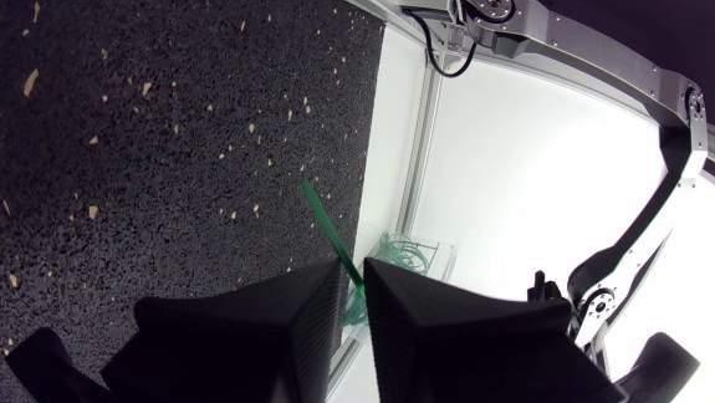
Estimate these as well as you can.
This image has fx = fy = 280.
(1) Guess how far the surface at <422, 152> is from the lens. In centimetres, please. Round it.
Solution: approximately 69 centimetres
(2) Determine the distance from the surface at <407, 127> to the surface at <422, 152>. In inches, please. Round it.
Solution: approximately 5 inches
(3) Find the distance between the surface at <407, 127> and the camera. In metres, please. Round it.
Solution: approximately 0.58 metres
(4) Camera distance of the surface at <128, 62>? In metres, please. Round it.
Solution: approximately 0.08 metres
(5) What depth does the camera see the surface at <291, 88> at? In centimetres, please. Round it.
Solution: approximately 18 centimetres
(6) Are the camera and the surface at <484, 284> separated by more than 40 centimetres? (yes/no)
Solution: yes
